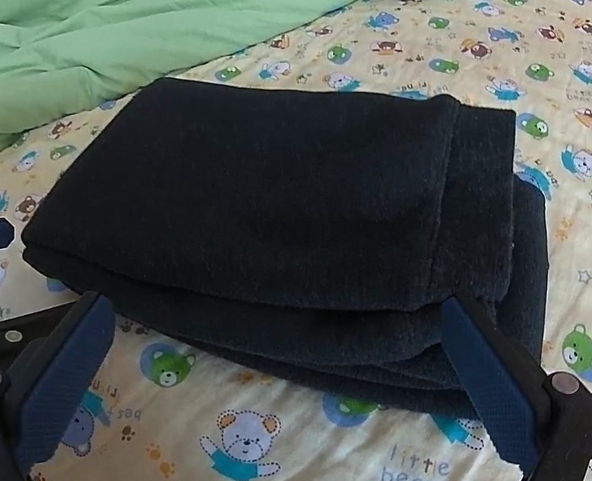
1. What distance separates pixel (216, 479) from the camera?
0.151 m
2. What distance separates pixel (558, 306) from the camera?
0.182 m
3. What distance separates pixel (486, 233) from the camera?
0.153 m
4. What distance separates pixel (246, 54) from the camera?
0.411 m
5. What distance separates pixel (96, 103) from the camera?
0.390 m
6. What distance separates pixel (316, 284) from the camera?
0.157 m
